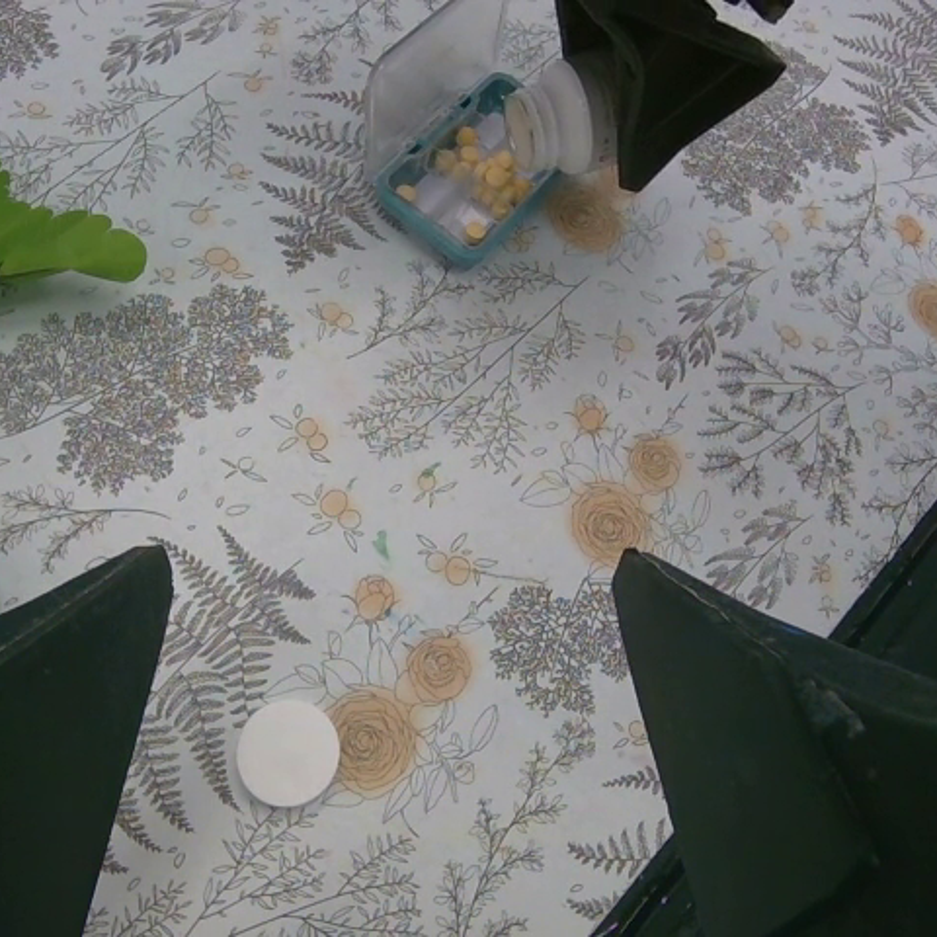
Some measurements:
how much further forward from fingertips to the bottle near <561, 118>
[A] 15 cm
[B] 25 cm
B
Going 4 cm along the direction the fingers point: short of the round white cap near <287, 746> still?
[A] No
[B] Yes
A
am i left of the bottle near <561, 118>
[A] No
[B] Yes
B
How far sideways must you move the gripper to be aligned with the round white cap near <287, 746>?
[A] right 4 cm
[B] left 4 cm
B
